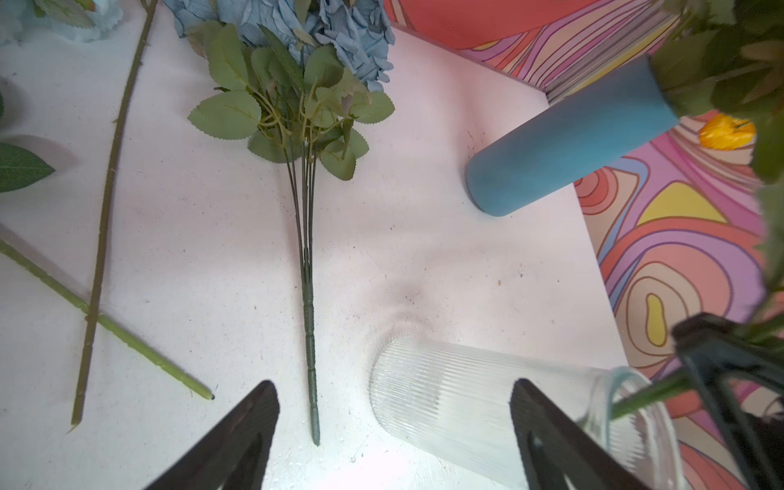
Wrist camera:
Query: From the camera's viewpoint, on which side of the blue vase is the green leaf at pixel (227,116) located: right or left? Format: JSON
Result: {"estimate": "left"}
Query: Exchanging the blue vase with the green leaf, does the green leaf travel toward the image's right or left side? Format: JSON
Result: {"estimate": "right"}
